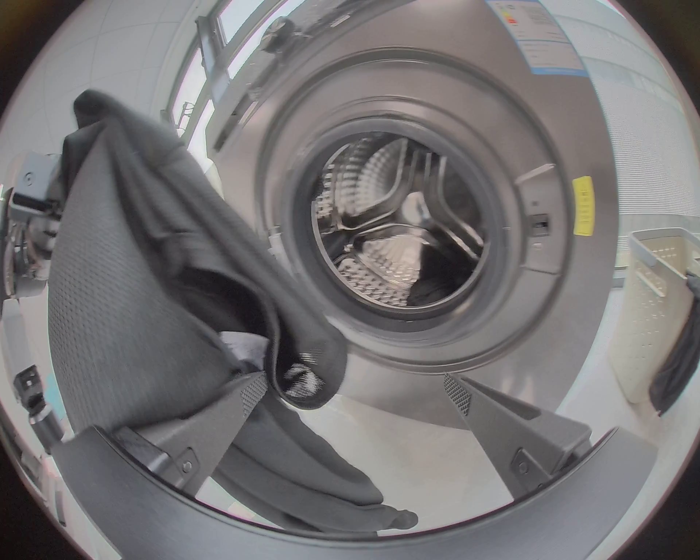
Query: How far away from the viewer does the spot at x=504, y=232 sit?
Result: 151 mm
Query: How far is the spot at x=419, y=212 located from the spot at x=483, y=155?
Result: 328 mm
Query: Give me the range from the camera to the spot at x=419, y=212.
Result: 450 mm
